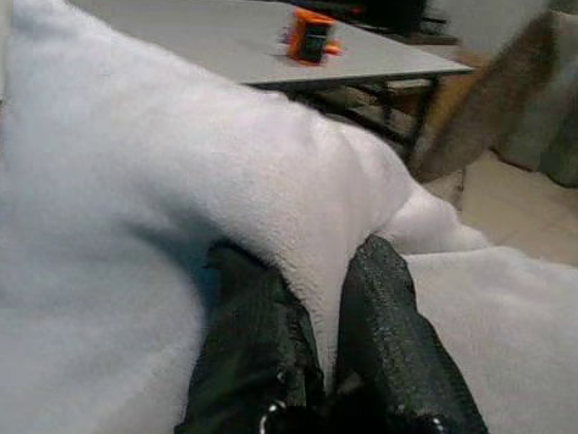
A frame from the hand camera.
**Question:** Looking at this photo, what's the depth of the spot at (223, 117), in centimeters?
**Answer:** 10 cm.

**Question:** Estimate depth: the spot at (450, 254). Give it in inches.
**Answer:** 5 in.

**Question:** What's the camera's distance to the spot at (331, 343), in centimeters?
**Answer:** 7 cm.

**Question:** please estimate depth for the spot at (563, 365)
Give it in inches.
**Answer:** 4 in.

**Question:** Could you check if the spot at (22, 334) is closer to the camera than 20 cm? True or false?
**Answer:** True.

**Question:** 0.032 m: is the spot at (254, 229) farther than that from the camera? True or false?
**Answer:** True.

